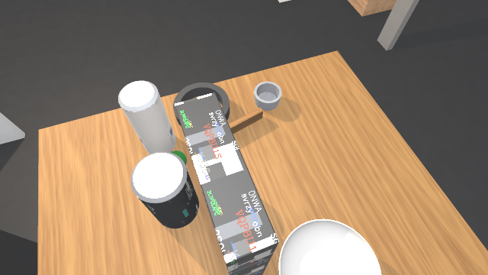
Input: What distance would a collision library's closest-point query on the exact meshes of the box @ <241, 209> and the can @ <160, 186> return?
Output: about 1.0 centimeters
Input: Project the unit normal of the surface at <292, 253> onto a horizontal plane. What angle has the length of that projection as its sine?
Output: about 39 degrees
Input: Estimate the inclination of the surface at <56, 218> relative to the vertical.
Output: about 90 degrees
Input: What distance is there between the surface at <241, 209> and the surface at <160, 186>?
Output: about 17.0 centimeters
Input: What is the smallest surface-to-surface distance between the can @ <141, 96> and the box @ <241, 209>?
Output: about 10.8 centimeters
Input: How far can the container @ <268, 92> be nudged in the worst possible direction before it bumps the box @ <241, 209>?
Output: about 17.3 centimeters
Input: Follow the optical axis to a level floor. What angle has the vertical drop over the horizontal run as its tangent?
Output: about 59 degrees
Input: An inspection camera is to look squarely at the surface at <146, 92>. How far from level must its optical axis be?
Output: about 90 degrees
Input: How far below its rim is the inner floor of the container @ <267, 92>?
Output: about 2.2 centimeters
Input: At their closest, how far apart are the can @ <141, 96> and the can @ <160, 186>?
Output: about 6.0 centimeters
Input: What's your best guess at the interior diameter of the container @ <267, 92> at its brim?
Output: about 4.2 centimeters
